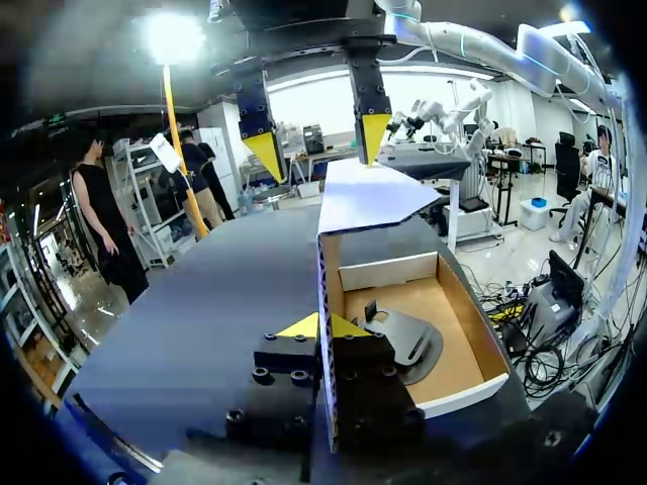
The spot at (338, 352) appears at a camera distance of 75 mm.
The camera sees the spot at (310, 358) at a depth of 69 mm.
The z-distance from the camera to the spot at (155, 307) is 321 mm.
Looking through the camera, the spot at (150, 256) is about 2389 mm away.
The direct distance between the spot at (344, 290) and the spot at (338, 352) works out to 208 mm.
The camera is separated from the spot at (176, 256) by 2464 mm.
